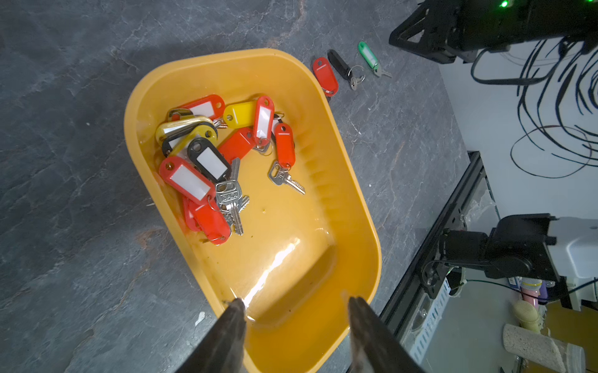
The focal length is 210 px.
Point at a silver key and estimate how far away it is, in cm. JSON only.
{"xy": [281, 177], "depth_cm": 23.9}
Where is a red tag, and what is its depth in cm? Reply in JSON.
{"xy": [322, 70], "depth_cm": 28.1}
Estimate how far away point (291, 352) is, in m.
0.191
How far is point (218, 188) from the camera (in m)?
0.198
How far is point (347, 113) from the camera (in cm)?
31.4
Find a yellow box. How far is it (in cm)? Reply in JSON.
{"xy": [304, 260], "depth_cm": 24.9}
